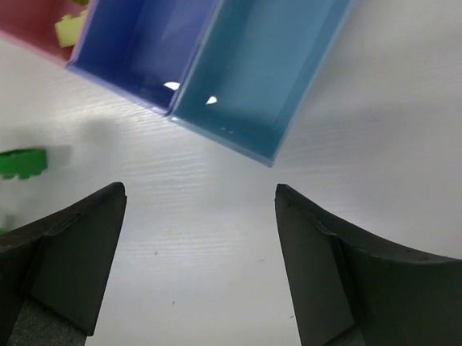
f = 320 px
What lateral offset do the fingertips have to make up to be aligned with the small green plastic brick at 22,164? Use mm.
Left by 155mm.
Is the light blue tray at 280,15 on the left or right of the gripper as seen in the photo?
Right.
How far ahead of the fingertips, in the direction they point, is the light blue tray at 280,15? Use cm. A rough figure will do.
Around 16cm.
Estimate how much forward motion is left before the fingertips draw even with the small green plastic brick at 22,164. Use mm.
Around 80mm.
